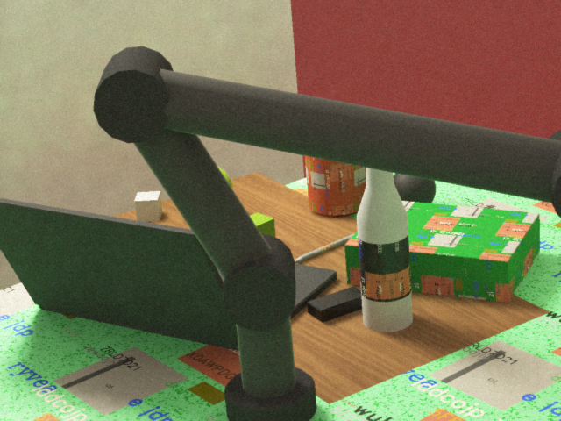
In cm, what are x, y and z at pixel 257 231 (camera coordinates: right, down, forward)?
(-2.4, 2.2, 146.5)

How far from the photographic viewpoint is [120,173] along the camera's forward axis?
2.267m

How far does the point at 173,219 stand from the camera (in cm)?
208.1

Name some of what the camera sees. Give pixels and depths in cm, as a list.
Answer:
- box [464, 251]: 176.4 cm
- bottle [384, 255]: 166.6 cm

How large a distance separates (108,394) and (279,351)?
0.237m

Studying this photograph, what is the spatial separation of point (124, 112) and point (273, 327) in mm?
273

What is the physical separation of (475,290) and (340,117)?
50.3cm

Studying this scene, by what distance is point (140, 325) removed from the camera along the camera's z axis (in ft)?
5.750

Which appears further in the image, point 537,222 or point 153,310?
point 537,222

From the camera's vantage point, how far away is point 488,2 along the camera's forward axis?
244.35 inches

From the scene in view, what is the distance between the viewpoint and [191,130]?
4.540ft

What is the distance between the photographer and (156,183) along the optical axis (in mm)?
2317

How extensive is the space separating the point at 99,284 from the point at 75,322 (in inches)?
3.95

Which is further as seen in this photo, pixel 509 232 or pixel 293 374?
pixel 509 232

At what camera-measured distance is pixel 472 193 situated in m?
2.085

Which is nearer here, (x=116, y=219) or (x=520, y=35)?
(x=116, y=219)

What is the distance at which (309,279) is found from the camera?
1829 mm

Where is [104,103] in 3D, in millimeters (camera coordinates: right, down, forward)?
(-169, -102, 1375)
